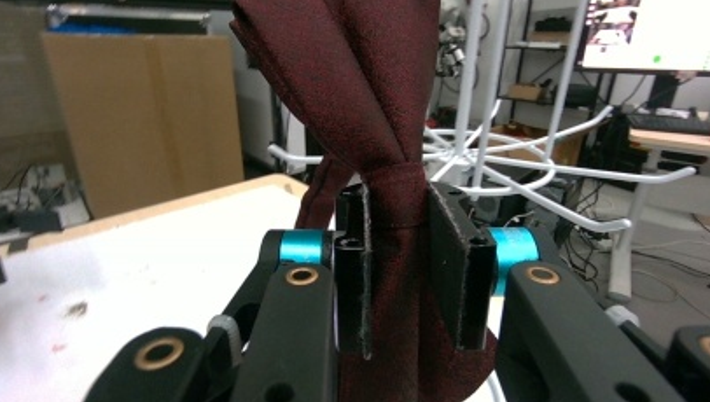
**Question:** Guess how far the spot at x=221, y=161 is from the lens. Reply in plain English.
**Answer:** The spot at x=221, y=161 appears at a camera distance of 2.09 m.

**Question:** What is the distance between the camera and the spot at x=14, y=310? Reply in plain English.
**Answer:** From the lens, the spot at x=14, y=310 is about 0.39 m away.

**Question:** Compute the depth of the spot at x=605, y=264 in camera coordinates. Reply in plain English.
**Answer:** The camera is separated from the spot at x=605, y=264 by 1.63 m.

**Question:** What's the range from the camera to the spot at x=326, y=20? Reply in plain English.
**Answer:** The range from the camera to the spot at x=326, y=20 is 0.09 m.

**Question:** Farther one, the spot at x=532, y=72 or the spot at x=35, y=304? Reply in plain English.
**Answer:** Of the spot at x=532, y=72 and the spot at x=35, y=304, the one sitting further away is the spot at x=532, y=72.

